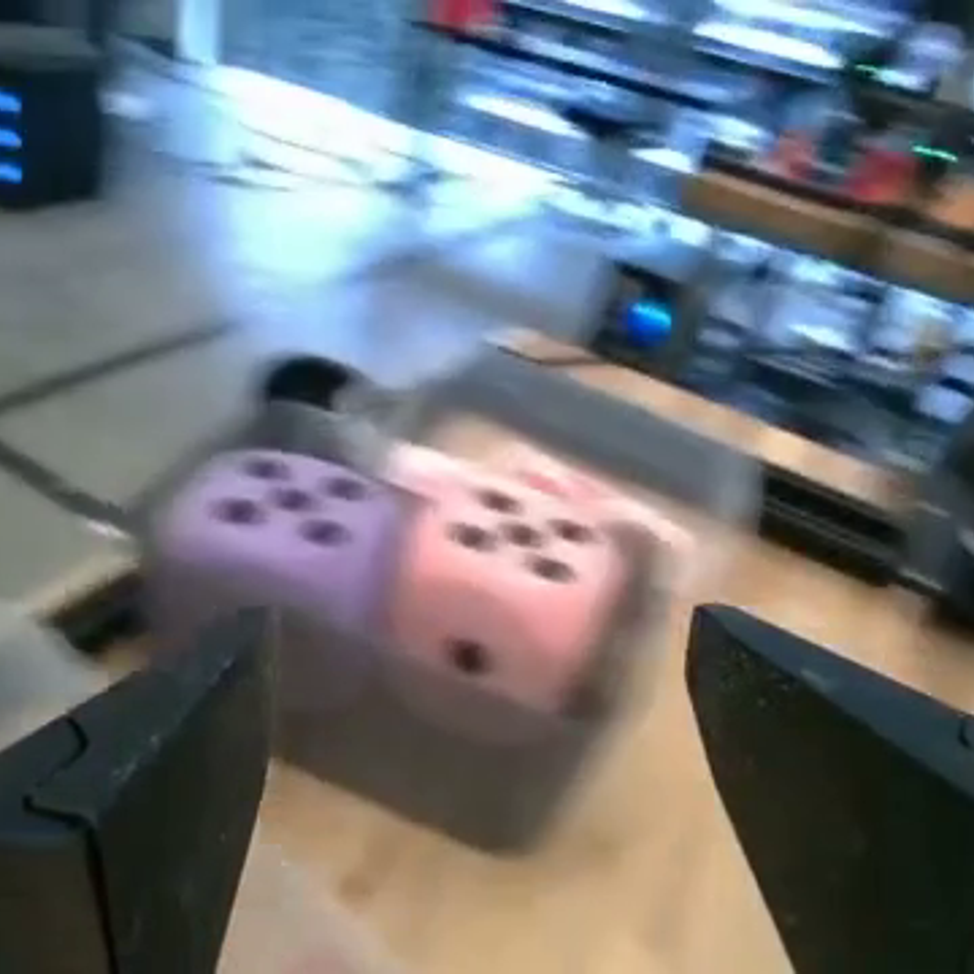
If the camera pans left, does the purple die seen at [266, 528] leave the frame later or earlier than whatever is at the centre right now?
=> later
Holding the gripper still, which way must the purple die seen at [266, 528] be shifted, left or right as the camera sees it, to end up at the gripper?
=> right
